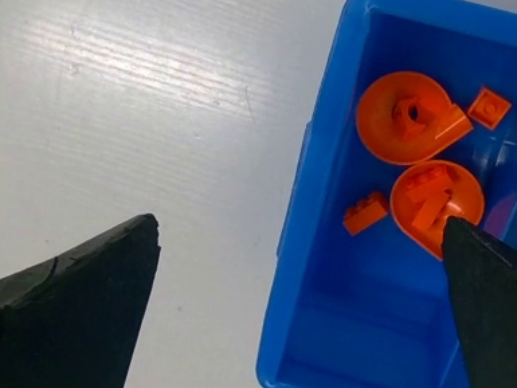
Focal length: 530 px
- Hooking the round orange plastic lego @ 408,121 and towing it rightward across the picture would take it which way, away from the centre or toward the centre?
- Away from the centre.
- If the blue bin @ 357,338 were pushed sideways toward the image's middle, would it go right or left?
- Left.
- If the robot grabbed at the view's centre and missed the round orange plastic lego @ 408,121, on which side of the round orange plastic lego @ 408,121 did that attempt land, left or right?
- Left.
